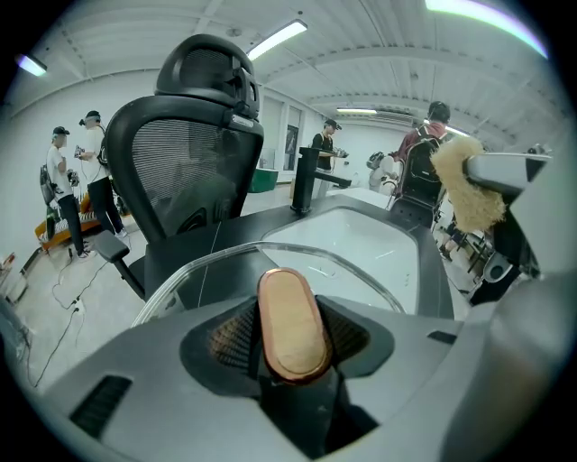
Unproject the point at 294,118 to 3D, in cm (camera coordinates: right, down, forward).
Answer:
(17.0, -356.0, 373.0)

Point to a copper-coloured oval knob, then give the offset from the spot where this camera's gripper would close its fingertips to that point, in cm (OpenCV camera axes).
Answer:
(293, 326), offset (-0.5, 1.3, -3.0)

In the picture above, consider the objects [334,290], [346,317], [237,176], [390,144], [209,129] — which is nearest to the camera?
[346,317]

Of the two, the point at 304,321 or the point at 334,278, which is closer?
the point at 304,321

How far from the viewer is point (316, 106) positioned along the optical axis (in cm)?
334.6

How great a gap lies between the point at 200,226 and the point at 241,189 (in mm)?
244

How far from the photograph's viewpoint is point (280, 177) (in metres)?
4.28

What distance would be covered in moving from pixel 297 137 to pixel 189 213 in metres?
4.96

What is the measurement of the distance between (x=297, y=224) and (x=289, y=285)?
0.825 feet

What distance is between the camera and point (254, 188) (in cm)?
316.1

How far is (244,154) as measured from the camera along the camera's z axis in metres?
0.46

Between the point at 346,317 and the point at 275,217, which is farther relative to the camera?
the point at 275,217

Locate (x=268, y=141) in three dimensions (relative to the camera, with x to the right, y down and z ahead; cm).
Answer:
(-61.3, -254.1, 357.1)

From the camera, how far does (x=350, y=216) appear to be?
1.552 feet

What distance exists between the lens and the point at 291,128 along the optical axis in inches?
152.49

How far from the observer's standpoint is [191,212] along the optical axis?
32.3cm

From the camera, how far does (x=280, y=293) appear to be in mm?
97

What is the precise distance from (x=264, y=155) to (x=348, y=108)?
2787 millimetres
